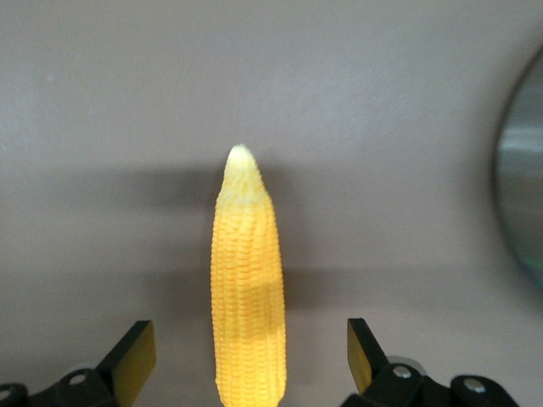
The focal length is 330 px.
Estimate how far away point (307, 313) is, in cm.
24.3
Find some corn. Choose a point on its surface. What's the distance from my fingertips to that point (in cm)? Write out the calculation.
Where the fingertips would meet: pixel (251, 324), depth ≈ 16.4 cm
Corn: pixel (248, 298), depth ≈ 19.5 cm
Forward = object depth - fingertip depth = 19.5 - 16.4 = 3.1 cm
Right of the fingertips ≈ -0.4 cm
Down from the fingertips ≈ -0.4 cm
Straight-line distance = √(forward² + right² + down²) = √(3.1² + (-0.4)² + (-0.4)²) = 3.2 cm
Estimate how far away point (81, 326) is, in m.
0.249
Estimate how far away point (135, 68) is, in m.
0.215
